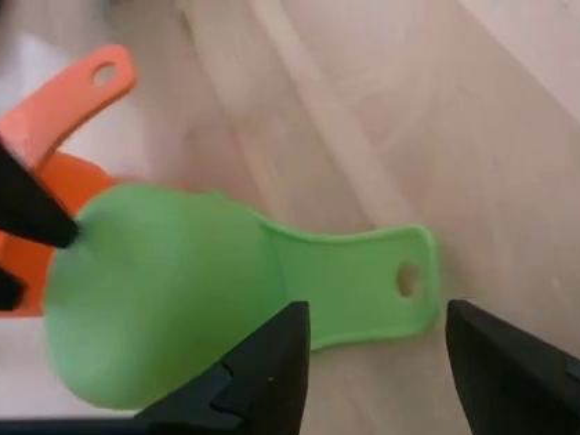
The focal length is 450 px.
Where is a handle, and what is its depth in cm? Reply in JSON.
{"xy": [363, 275], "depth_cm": 13.7}
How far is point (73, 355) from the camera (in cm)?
13.4
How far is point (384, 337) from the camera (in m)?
0.130
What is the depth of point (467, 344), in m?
0.092
